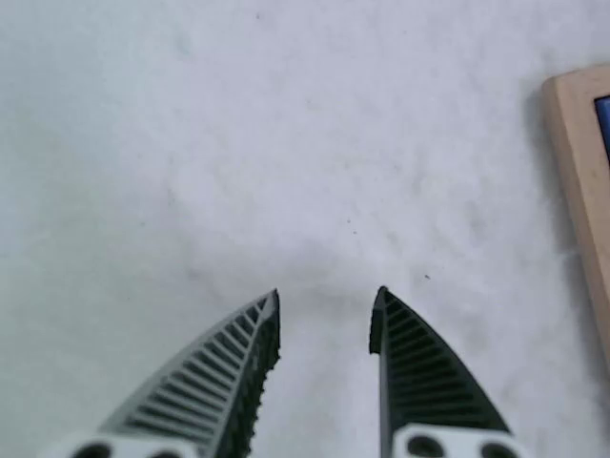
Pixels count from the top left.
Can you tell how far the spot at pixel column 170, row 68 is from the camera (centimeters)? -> 14.5
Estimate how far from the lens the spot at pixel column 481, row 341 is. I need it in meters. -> 0.136
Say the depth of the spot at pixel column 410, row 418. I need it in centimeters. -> 8.6
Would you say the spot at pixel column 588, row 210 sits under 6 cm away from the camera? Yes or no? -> No
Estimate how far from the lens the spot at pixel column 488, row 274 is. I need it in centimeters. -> 13.6
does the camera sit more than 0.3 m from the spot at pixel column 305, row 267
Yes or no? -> No
